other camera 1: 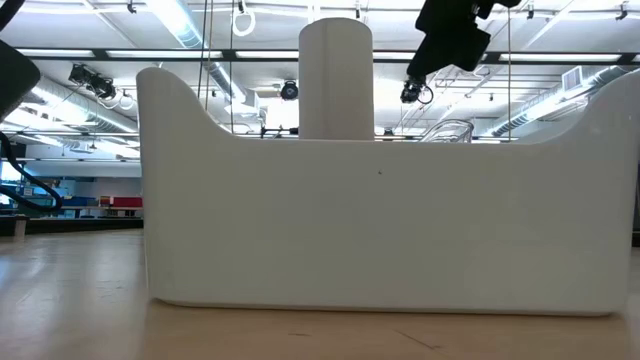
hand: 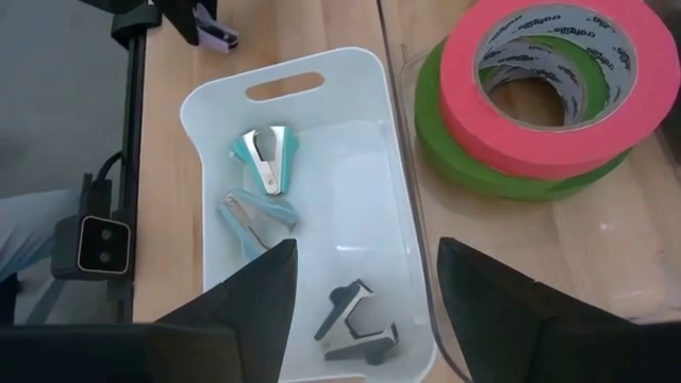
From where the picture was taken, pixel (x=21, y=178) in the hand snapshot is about 1.356m away.
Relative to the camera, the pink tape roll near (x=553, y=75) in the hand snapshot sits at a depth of 0.227m.
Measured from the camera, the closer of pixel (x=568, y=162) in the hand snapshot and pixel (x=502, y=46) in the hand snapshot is pixel (x=568, y=162) in the hand snapshot.
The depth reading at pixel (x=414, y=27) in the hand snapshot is 0.305m.
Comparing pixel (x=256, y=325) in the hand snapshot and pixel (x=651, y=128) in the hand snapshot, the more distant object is pixel (x=651, y=128) in the hand snapshot.
